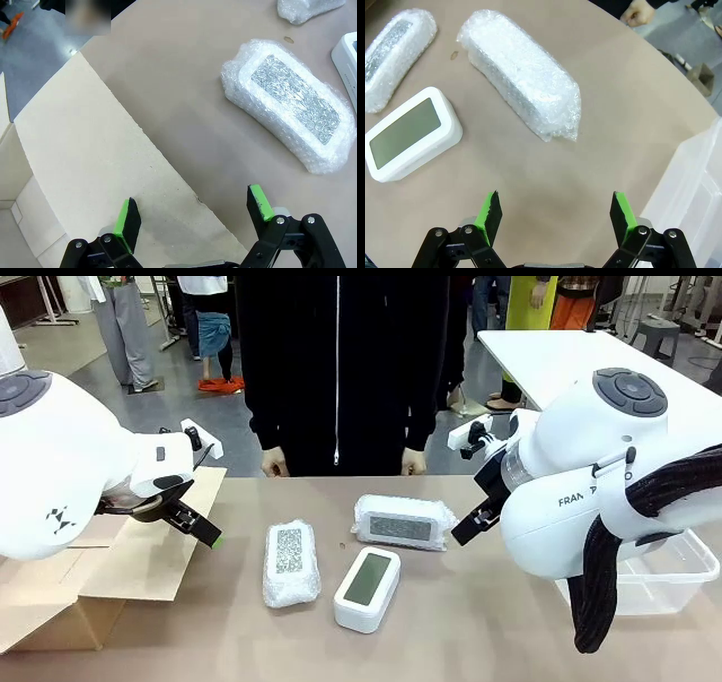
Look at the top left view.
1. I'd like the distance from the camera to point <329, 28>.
Looks like 9.0 inches.
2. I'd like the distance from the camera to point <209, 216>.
Looks like 5.4 inches.
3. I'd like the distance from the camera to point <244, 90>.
Looks like 7.8 inches.
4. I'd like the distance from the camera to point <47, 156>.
Looks like 6.3 inches.
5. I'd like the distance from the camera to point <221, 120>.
Looks like 9.1 inches.
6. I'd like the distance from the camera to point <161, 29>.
Looks like 9.7 inches.
